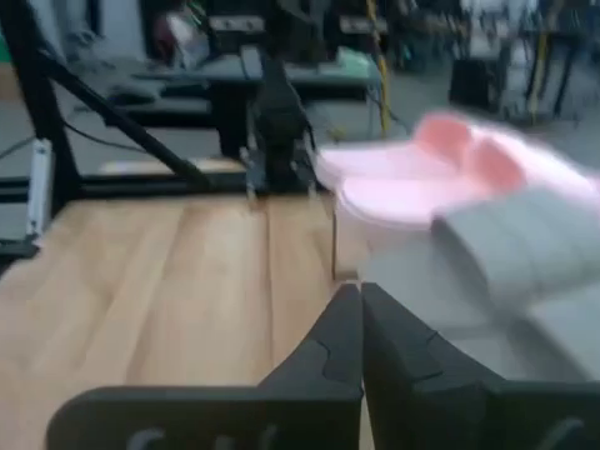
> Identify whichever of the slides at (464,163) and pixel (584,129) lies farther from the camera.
pixel (584,129)
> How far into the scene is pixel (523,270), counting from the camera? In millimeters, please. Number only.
190
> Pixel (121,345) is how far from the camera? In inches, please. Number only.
16.5
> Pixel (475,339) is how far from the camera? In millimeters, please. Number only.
185
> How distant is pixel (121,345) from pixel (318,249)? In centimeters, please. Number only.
27.2
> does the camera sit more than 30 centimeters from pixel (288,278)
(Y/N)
Y.
